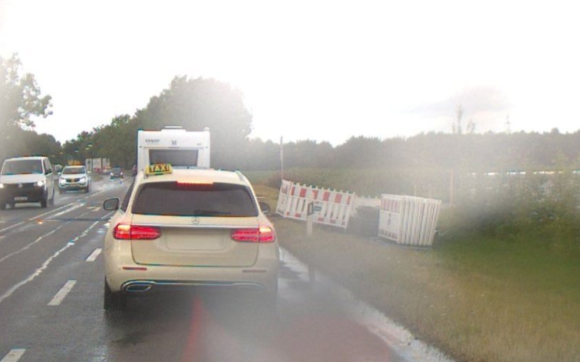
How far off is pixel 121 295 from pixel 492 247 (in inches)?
570

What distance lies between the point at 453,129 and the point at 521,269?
67.1 ft

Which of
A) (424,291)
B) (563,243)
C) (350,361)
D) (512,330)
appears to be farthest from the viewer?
(563,243)

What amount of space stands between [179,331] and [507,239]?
1569cm

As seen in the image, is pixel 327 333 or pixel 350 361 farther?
pixel 327 333

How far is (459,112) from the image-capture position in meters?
41.6

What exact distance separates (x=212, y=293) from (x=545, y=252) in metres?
12.4

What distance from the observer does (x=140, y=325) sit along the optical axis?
1153cm

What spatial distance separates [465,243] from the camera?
2701 cm

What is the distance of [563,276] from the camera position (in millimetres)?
19607

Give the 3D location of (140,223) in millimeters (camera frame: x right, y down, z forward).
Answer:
(-1467, 396, 11630)

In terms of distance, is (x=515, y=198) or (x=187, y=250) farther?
(x=515, y=198)

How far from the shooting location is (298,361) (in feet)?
32.1

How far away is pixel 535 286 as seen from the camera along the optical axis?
17821 mm

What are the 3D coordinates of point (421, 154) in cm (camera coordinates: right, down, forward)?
(509, -100, 4746)

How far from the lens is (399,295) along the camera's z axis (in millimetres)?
13379

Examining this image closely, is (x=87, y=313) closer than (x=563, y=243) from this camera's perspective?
Yes

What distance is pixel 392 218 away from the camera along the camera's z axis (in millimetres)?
28027

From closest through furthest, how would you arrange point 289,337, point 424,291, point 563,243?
point 289,337
point 424,291
point 563,243

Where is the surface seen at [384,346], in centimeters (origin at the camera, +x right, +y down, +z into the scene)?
(81, 136, 1050)

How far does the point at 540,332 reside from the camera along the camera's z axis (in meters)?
10.9

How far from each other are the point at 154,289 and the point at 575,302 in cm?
668

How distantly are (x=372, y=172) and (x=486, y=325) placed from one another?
58.9 metres
